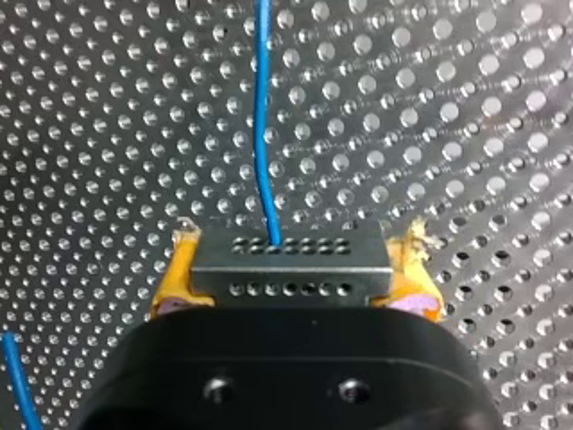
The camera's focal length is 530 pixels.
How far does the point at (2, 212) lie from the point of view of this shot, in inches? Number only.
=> 16.3
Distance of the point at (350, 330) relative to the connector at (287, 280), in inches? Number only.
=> 1.1
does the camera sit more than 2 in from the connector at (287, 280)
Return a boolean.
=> true
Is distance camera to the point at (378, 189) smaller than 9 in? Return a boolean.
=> false
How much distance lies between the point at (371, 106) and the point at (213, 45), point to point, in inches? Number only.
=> 3.8
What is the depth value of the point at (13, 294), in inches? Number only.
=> 17.2
